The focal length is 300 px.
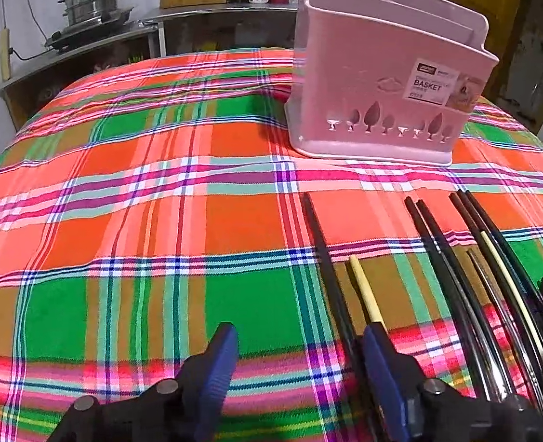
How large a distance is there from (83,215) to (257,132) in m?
0.143

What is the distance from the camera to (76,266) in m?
0.141

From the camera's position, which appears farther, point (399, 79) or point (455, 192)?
point (455, 192)

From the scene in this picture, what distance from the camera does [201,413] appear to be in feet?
0.215

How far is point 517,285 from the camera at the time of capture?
13.6 centimetres

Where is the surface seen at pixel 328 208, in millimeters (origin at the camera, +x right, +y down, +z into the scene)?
(34, -8, 176)

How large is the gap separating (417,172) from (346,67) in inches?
3.85

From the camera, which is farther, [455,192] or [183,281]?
[455,192]

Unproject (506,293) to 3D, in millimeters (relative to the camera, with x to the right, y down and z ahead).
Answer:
(142, 40, 134)

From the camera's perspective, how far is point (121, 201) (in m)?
0.176

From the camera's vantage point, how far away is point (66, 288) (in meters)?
0.132

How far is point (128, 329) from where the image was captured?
0.398 feet

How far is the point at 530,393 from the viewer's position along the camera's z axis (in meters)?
0.090

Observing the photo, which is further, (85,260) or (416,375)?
(85,260)

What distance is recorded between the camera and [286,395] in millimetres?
105

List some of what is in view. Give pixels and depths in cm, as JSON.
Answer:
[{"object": "pink utensil basket", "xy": [383, 79], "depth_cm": 17.3}]

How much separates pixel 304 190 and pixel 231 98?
0.472 feet

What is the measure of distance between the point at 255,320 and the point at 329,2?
0.207 metres
